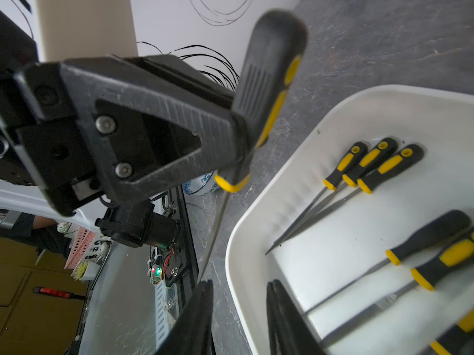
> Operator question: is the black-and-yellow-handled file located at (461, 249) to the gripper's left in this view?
Nope
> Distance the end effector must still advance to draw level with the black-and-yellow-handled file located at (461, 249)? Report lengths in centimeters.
4.4cm
